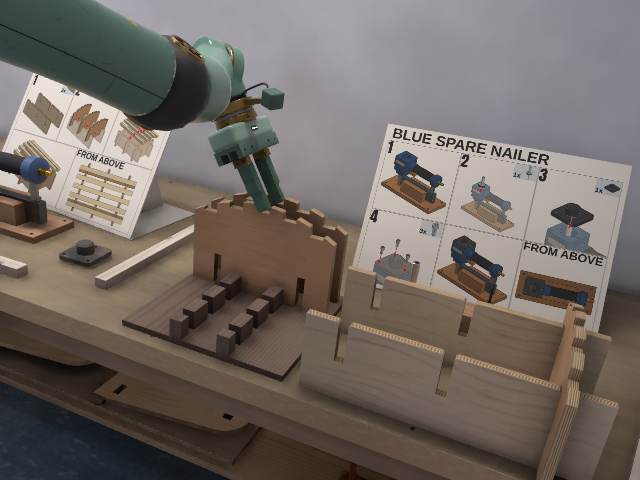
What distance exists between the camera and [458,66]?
44.37 inches

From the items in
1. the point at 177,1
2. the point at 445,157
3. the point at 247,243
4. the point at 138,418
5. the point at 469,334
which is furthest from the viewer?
the point at 177,1

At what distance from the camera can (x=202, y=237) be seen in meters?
0.957

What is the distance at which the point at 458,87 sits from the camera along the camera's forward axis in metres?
1.140

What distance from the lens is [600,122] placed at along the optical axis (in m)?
1.065

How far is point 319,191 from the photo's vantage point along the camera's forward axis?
4.363 feet

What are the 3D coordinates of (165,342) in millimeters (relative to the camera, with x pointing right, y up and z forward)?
(-218, -145, 825)

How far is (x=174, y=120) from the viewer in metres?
0.567

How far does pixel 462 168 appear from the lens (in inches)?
40.91

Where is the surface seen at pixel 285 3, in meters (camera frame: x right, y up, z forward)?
(-0.072, 0.493, 1.217)

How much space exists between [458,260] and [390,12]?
508mm

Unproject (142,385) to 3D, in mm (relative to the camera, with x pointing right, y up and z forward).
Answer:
(-398, -327, 1311)

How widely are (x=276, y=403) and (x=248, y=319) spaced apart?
0.426 feet

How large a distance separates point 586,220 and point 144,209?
86.5 centimetres

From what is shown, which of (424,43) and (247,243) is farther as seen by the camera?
(424,43)

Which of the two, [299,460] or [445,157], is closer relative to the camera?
[445,157]

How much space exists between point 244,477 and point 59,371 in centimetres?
52.4

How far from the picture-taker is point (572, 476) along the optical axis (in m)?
0.660

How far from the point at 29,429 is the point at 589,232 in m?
1.638

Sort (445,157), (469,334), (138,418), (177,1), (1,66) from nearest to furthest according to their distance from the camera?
(469,334) → (445,157) → (138,418) → (177,1) → (1,66)

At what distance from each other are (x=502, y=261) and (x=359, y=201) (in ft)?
1.296

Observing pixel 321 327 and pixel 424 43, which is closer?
pixel 321 327

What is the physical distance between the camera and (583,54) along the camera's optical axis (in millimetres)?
1040
